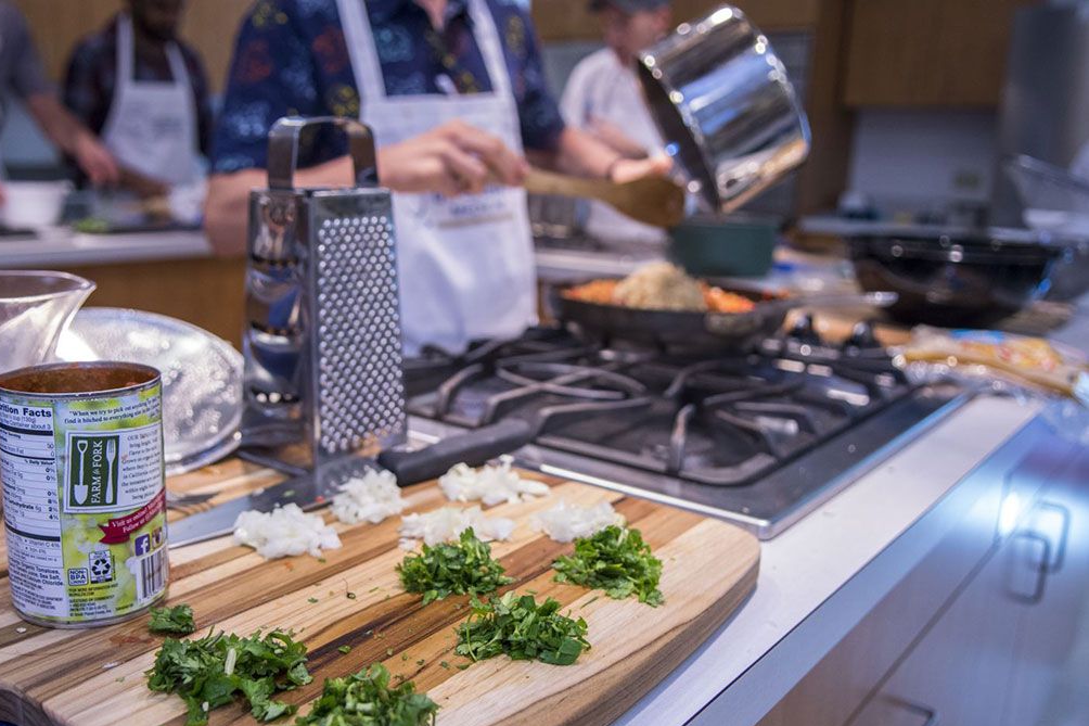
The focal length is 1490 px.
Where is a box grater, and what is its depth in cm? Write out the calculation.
Pixel: (320, 310)
Endpoints: (318, 469), (322, 117)
Size in the image = √((322 - 318)² + (469 - 117)²) = 352 px
Physical size ≈ 23.9 cm
Depth = focal length × physical size / size in the image = 1490 × 23.9 / 352 = 101.2 cm
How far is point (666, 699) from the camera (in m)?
0.821
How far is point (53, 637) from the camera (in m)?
0.813
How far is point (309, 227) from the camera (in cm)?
97.9
